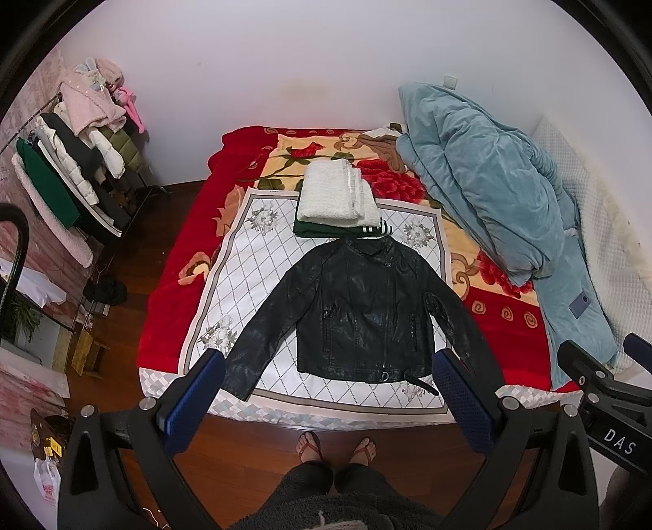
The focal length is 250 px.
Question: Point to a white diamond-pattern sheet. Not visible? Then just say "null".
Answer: (261, 265)

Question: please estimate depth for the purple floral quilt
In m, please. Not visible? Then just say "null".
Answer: null

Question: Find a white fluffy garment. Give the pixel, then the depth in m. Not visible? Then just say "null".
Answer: (334, 198), 0.821 m

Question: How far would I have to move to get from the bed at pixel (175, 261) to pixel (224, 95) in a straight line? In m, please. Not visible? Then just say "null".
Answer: 1.012 m

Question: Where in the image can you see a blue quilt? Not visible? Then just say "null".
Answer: (481, 192)

